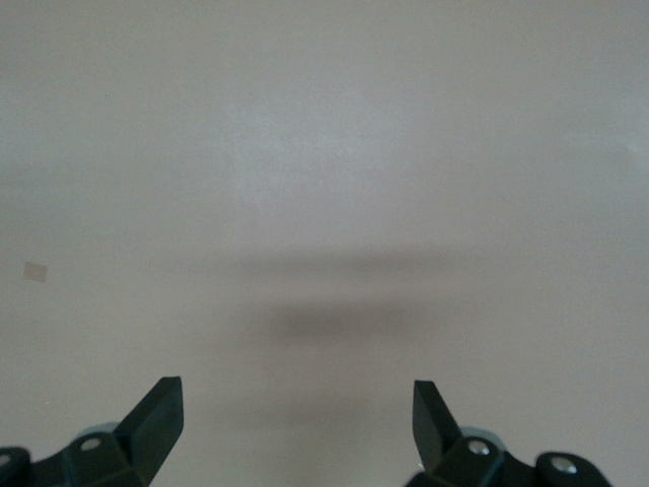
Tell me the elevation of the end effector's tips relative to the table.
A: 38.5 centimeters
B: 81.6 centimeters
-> A
